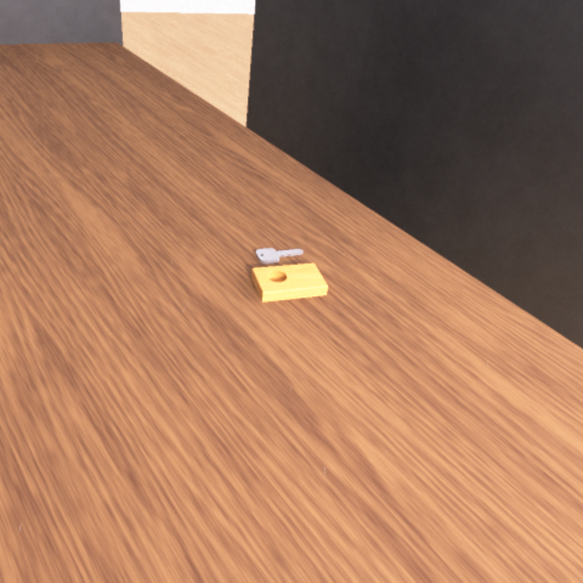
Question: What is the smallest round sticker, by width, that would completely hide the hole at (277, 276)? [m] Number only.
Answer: 0.018

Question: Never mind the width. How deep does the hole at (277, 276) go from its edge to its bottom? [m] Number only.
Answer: 0.008

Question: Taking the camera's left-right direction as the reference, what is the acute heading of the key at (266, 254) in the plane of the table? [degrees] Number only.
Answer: 22

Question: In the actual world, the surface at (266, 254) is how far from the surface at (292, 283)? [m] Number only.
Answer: 0.058

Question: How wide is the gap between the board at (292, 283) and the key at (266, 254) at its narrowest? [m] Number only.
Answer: 0.019

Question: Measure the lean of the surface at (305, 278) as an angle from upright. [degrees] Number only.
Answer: 90

